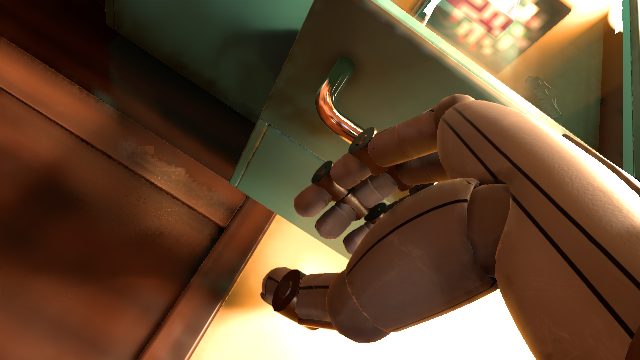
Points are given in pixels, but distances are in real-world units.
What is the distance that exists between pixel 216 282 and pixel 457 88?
309mm

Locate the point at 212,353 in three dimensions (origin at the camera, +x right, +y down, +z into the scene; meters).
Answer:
(-0.107, 0.173, 0.403)

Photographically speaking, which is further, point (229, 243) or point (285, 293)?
point (229, 243)

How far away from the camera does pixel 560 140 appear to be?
0.272ft

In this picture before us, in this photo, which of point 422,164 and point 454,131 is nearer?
point 454,131

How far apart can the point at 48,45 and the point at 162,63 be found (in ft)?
0.394

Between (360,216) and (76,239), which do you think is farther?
(76,239)

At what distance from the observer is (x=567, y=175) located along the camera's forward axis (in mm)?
71

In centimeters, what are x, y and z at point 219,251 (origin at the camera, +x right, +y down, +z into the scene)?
(-10.4, 7.4, 42.0)

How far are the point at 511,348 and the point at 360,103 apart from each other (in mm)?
477

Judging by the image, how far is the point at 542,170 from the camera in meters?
0.074

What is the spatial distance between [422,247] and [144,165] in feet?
1.358

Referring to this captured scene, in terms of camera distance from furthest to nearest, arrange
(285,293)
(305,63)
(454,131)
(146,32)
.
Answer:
(146,32) → (305,63) → (285,293) → (454,131)

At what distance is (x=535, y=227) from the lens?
67 mm

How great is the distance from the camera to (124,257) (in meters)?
0.396

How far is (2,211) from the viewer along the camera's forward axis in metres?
0.373

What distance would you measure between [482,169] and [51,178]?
1.428ft

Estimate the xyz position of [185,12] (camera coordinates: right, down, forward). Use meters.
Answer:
(-0.136, -0.169, 0.408)

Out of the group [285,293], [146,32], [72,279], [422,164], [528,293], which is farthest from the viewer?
[146,32]

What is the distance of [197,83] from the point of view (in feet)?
1.599

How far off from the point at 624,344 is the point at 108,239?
16.78 inches

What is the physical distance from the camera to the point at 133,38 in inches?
18.68

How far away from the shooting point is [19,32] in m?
0.450
